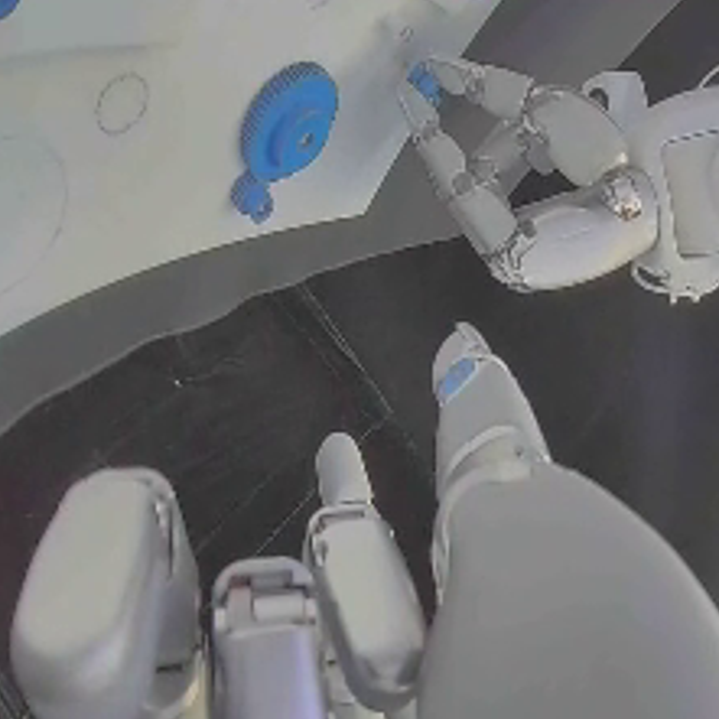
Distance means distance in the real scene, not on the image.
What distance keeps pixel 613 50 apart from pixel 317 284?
68.5 centimetres

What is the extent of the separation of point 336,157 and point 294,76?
3.97 inches

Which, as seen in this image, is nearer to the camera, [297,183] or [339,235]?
[297,183]

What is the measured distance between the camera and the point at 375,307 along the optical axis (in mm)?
980

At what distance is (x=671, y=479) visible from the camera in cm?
84.1

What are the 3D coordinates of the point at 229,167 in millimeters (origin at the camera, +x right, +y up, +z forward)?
(-77, 91, 257)

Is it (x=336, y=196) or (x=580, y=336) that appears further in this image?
(x=580, y=336)

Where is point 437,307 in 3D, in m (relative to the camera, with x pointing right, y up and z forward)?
(0.162, 0.091, 0.937)

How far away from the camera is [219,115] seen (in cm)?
22.6

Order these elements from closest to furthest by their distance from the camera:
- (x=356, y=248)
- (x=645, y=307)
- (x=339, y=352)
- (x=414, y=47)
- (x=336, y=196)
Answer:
(x=414, y=47) < (x=336, y=196) < (x=356, y=248) < (x=645, y=307) < (x=339, y=352)

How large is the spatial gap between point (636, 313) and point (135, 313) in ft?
2.849

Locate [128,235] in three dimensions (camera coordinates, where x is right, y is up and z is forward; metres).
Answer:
(-0.125, 0.059, 0.232)

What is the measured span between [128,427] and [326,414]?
383 mm

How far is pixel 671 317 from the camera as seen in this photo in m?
0.763

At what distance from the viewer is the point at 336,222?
1.330 feet

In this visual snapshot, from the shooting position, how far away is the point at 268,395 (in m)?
0.863

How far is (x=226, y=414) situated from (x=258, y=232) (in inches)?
20.75

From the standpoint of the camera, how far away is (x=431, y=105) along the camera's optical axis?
299mm

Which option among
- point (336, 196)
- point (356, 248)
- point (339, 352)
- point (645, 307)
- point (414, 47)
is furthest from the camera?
point (339, 352)

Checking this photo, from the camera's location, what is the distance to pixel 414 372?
3.236ft

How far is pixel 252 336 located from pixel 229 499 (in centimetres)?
26.7

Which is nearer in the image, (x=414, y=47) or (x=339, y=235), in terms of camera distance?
(x=414, y=47)

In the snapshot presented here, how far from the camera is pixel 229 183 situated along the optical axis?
0.878 ft
